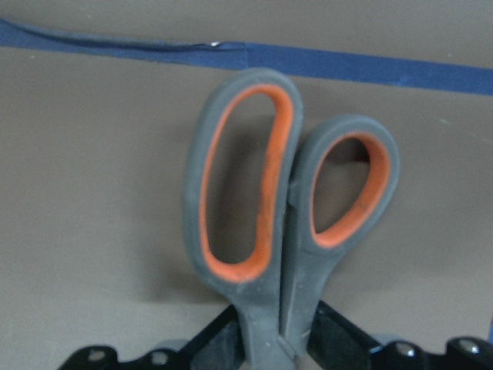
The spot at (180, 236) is 0.0 inches above the table.
